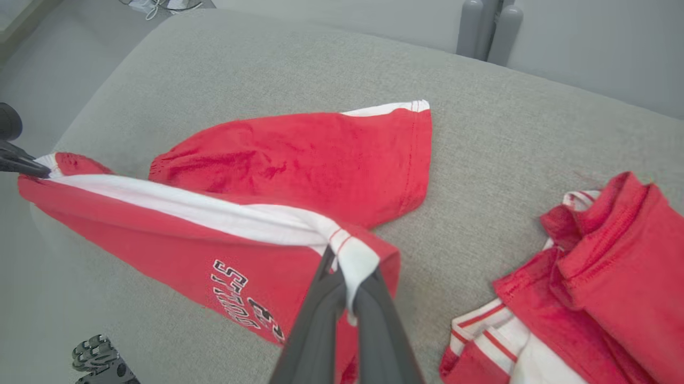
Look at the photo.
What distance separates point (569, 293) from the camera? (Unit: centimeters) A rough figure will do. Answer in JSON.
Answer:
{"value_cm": 14}
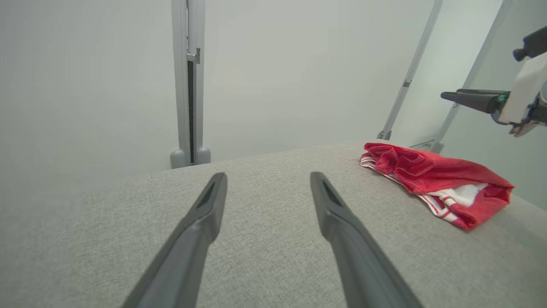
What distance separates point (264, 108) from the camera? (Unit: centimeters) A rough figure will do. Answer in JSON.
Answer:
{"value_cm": 68}
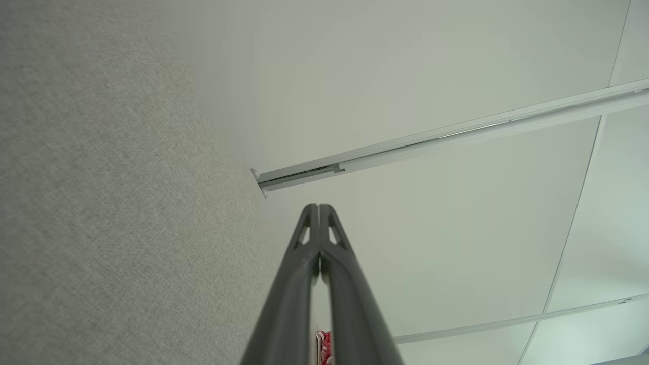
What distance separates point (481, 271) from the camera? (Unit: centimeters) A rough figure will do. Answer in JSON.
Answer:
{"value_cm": 101}
